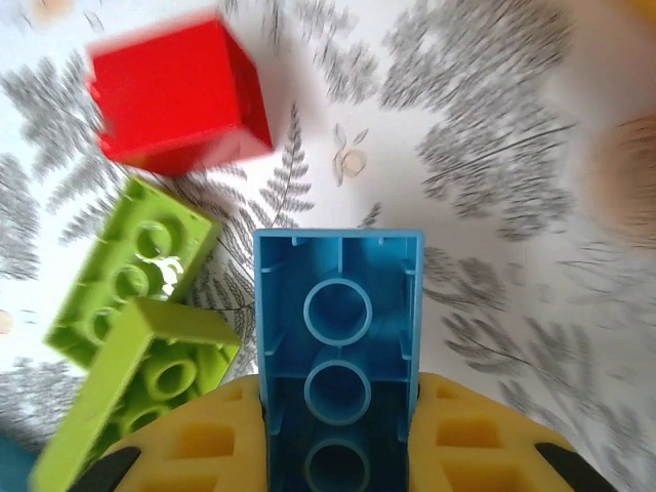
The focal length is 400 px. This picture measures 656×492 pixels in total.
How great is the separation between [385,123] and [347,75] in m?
0.020

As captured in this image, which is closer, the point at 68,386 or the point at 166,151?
the point at 166,151

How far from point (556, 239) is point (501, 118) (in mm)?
41

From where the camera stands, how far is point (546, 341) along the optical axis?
0.403 ft

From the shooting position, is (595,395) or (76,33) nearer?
(595,395)

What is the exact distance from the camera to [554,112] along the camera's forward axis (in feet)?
0.399

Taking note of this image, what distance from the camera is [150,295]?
5.04 inches

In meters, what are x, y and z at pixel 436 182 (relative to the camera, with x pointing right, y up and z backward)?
(0.033, 0.020, -0.127)

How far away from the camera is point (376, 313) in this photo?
8.1 cm

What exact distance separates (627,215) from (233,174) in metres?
0.124

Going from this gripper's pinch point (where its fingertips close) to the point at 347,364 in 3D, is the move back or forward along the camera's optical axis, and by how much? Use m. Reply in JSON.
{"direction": "back", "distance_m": 0.020}

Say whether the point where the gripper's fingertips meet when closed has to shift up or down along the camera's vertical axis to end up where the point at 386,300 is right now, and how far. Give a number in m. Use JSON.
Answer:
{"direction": "up", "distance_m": 0.025}

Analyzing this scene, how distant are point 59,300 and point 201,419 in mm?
107

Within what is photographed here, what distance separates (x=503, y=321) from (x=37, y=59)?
0.611 feet

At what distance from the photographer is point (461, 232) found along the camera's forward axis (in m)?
0.126

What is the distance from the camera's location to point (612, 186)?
0.393 feet

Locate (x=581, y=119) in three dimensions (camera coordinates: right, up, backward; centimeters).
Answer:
(7.6, 3.9, -12.1)

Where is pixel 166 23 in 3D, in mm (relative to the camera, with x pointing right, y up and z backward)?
(-57, 77, -138)

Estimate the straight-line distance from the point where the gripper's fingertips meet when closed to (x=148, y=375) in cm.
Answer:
5.4

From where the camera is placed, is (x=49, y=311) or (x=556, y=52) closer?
(x=556, y=52)

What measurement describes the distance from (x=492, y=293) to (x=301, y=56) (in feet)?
0.322

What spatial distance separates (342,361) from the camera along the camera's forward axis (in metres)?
0.073

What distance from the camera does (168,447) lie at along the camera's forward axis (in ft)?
0.204

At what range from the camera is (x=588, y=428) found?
0.121 m

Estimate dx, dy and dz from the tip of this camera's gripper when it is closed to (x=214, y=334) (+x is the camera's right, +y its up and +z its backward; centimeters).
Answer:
(-3.6, 0.9, -2.6)
